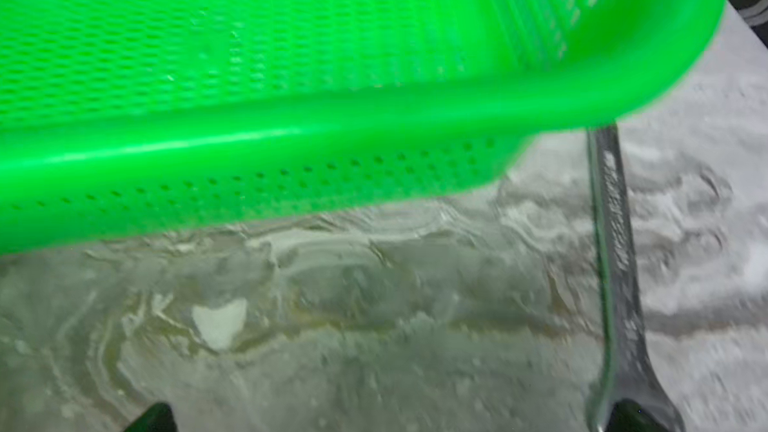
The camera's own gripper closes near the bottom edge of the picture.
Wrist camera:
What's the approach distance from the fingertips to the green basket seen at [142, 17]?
The green basket seen at [142, 17] is 8.2 in ahead.
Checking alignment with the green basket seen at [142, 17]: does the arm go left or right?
Left!
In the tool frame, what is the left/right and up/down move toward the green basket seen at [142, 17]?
In the gripper's own frame, pointing the fingers straight at the green basket seen at [142, 17] calls for a shift of 6.0 in to the left and 2.2 in up.
